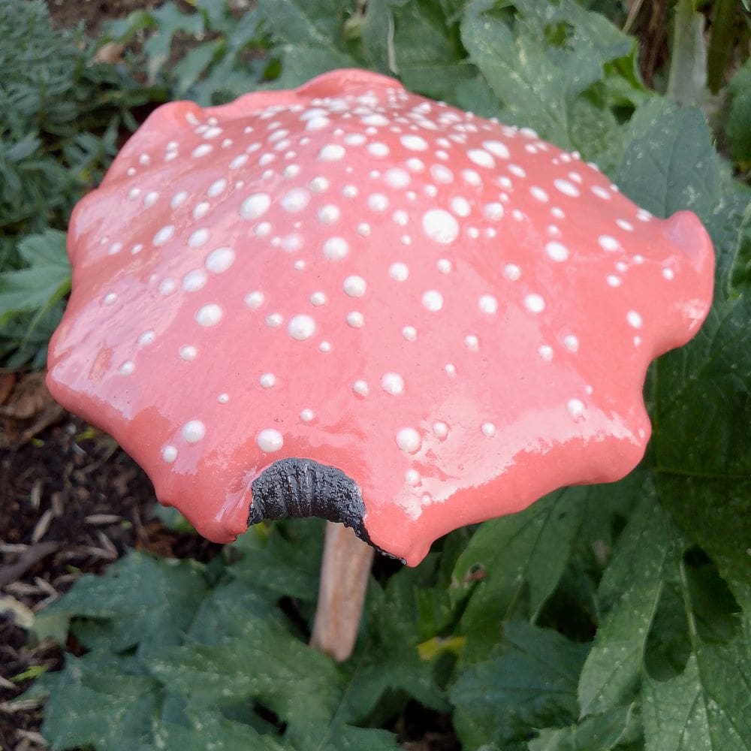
farther target (the ceramic mushroom, the mushroom stem at <340, 592>) ... the mushroom stem
which farther the surface at <138, 507> vs the surface at <257, 368> ... the surface at <138, 507>
d(the mushroom stem at <340, 592>, the ceramic mushroom at <368, 313>) ... 19.2 cm
